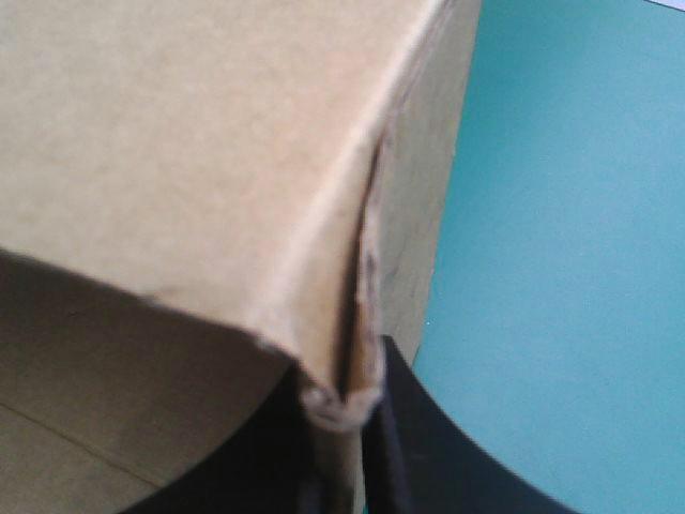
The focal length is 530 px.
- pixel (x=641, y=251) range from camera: 27.2 cm
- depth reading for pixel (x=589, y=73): 33.8 cm
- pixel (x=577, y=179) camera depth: 29.7 cm
